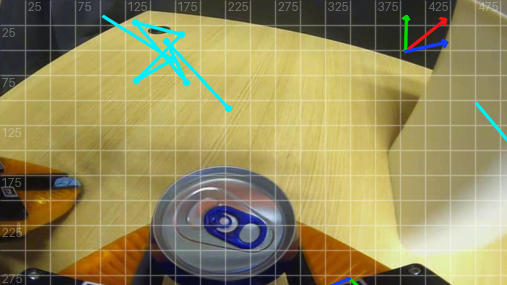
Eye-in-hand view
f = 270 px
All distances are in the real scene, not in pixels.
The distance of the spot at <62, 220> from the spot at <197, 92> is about 0.267 meters.
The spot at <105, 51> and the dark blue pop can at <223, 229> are 0.497 meters apart.
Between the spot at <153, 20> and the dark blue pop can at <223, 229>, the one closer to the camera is the dark blue pop can at <223, 229>.
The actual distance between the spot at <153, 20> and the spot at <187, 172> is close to 0.524 meters.
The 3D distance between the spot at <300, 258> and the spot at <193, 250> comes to 0.049 meters.
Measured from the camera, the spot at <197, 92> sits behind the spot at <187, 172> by 0.102 meters.
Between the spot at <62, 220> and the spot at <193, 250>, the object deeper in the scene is the spot at <62, 220>.
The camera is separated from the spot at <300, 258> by 0.112 meters.
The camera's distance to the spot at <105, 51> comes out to 0.437 meters.
